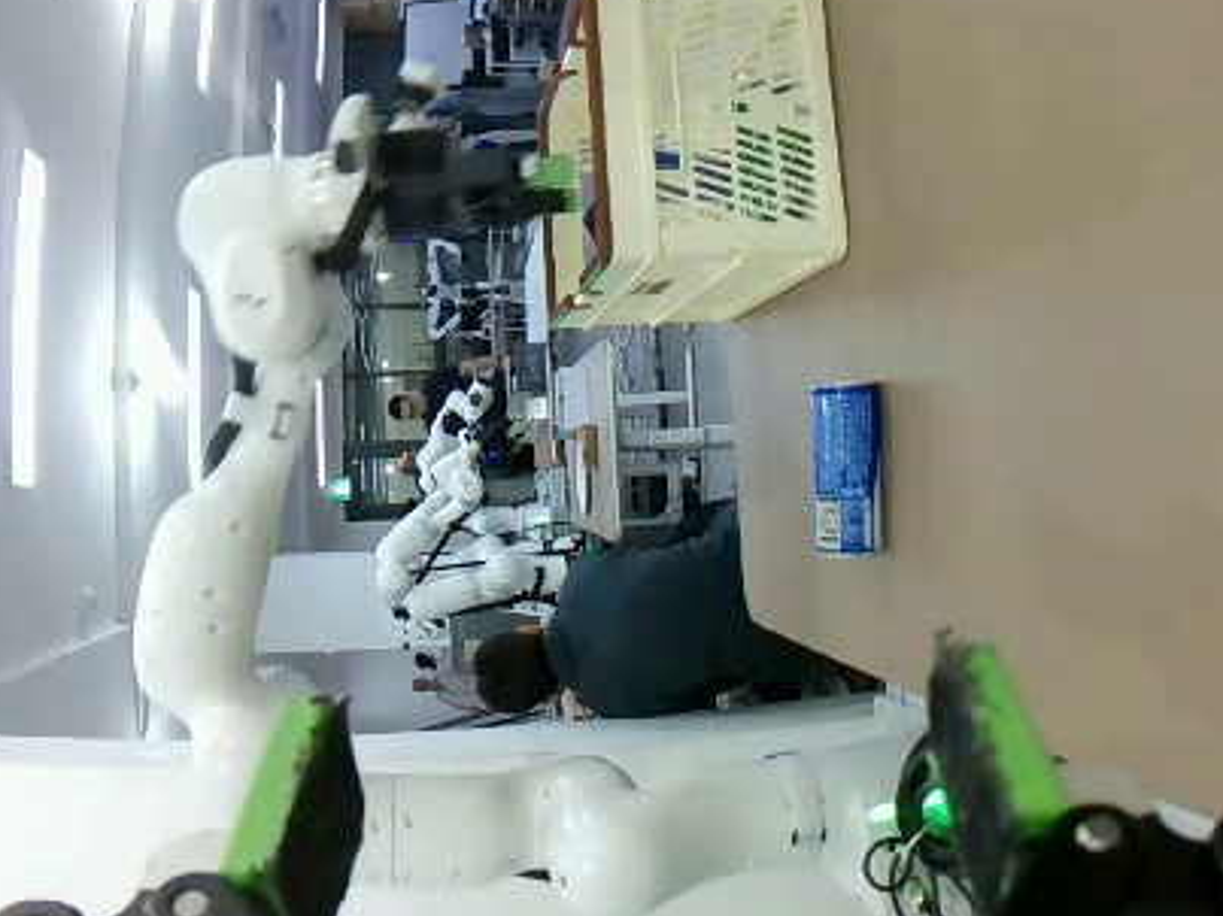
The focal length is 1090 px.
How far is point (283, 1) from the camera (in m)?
4.964
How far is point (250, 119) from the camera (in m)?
4.789
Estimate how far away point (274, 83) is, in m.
4.942
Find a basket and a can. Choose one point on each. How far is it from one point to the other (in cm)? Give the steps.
Basket: at (693, 116), depth ≈ 85.2 cm
Can: at (848, 410), depth ≈ 81.0 cm
Offset in the image plane ≈ 25.9 cm
Depth offset = 85.2 − 81.0 = 4.2 cm
Straight-line distance = √(offset in the image plane² + depth offset²) = √(25.9² + 4.2²) = 26.2 cm
